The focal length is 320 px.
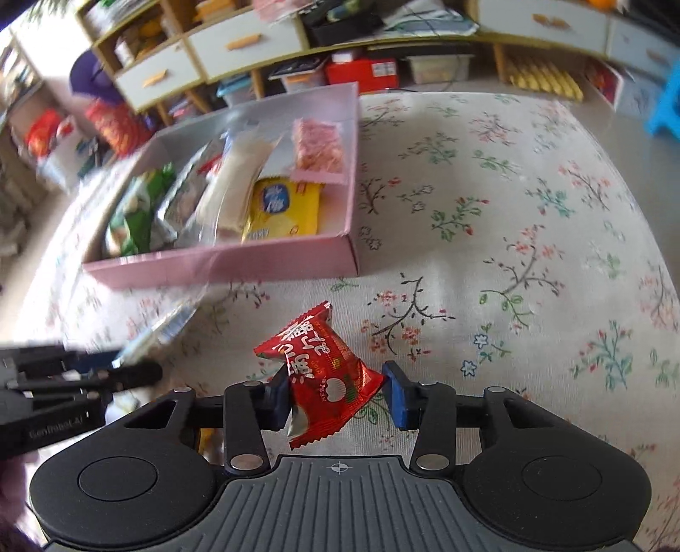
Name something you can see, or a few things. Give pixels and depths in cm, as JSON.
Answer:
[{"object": "pink snack bag", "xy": [319, 147], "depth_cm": 22.2}, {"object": "red packet", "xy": [325, 367], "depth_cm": 12.2}, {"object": "yellow packet", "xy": [283, 208], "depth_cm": 21.8}]

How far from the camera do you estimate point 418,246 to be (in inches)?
8.19

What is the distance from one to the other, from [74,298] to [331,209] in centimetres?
31.3

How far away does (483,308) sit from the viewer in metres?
0.177

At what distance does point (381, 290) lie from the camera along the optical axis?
19.9cm

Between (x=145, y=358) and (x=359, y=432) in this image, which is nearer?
(x=359, y=432)

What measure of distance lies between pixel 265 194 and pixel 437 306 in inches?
5.80

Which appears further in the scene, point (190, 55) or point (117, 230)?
point (190, 55)

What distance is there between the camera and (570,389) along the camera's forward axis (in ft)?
0.462

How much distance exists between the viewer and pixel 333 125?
255 mm

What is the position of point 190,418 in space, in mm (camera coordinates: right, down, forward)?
(-41, 34, 74)

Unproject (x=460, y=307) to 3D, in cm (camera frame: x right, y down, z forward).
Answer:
(7.2, 0.8, 18.1)

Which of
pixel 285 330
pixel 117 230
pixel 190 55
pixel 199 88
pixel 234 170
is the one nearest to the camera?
pixel 285 330

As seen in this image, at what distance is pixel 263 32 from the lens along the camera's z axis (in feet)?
2.335

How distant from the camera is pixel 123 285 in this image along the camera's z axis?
243 millimetres

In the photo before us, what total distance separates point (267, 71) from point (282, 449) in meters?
1.153

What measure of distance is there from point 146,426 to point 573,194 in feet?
0.980

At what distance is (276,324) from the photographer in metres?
0.203
